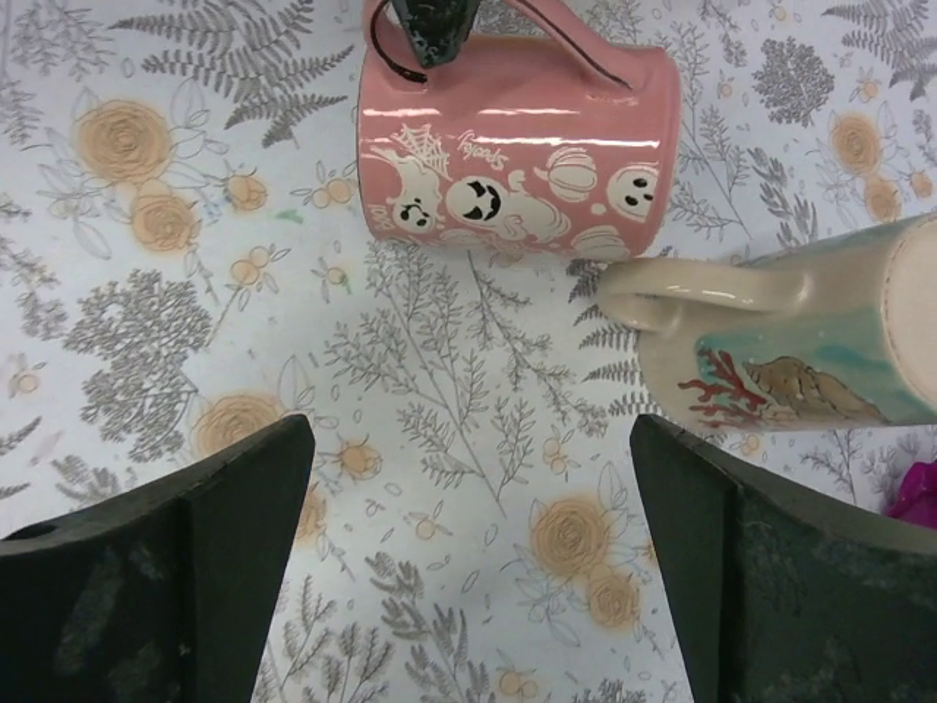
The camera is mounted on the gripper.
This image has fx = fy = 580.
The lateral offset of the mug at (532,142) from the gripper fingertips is 23mm to the right.
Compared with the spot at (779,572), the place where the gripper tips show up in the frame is higher.
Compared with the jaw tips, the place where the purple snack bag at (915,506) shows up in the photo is lower.
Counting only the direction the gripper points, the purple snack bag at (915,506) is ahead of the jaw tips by 64mm.
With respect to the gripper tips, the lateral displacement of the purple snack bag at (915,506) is 259mm to the right.
